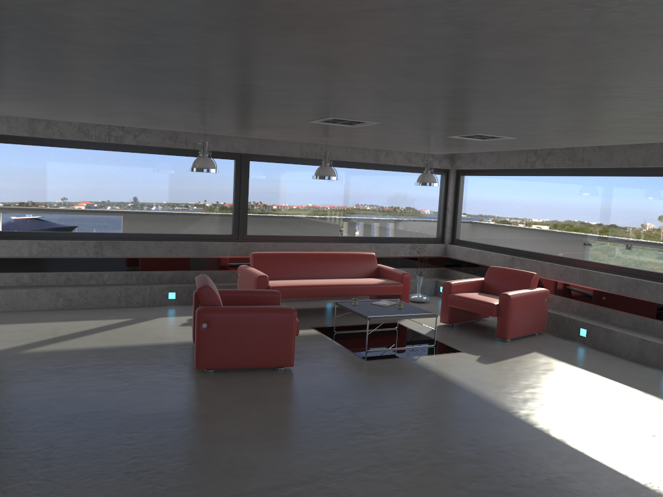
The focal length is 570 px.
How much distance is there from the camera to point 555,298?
8928mm

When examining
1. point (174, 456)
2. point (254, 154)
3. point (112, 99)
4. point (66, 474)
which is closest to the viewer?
point (66, 474)

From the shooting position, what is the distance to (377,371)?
624 cm

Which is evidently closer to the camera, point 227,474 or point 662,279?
point 227,474

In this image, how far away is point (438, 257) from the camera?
11.5 m

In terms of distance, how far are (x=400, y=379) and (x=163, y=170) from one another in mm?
5338

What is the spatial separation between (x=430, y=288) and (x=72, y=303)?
6.28 m

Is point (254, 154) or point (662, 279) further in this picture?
point (254, 154)

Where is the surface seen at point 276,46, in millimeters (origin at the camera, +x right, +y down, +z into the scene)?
(-275, -1007, 2856)

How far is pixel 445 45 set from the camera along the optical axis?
2.67 metres

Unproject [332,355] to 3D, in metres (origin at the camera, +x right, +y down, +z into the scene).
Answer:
(0.01, 1.26, 6.75)

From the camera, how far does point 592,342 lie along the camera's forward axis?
309 inches

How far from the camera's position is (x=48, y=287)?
27.4ft

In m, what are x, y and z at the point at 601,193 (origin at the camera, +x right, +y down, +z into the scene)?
(3.95, -0.81, 8.41)

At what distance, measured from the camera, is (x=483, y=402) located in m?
5.47

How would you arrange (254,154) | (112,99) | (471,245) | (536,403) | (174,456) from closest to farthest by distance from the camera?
(174,456), (112,99), (536,403), (254,154), (471,245)

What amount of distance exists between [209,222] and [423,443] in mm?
6106

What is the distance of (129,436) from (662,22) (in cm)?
421

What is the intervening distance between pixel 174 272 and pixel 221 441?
17.5ft

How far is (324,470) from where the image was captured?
3.99 meters

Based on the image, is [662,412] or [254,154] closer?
[662,412]

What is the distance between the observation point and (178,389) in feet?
17.7

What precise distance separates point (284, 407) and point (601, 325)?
4938 millimetres
